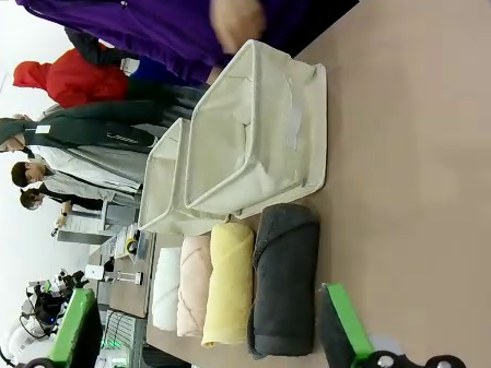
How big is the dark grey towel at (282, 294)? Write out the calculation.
True span ≈ 20.3 cm
Edge pixels: (279, 355), (287, 205)
Span in pixels = √((287 − 279)² + (355 − 205)²) = 150 px
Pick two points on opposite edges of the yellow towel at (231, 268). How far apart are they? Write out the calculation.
True span ≈ 20.8 cm
Edge pixels: (225, 343), (235, 223)
Span in pixels = √((235 − 225)² + (343 − 223)²) = 120 px
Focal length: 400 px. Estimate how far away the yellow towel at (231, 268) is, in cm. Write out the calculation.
Distance from the camera = focal length × true span ÷ span in pixels = 400 × 20.8 ÷ 120 = 69.3 cm
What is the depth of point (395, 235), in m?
0.425
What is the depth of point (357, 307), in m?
0.455
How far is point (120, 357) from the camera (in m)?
2.034
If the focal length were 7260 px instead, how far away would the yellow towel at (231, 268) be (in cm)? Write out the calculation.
Distance from the camera = focal length × true span ÷ span in pixels = 7260 × 20.8 ÷ 120 = 1258.4 cm
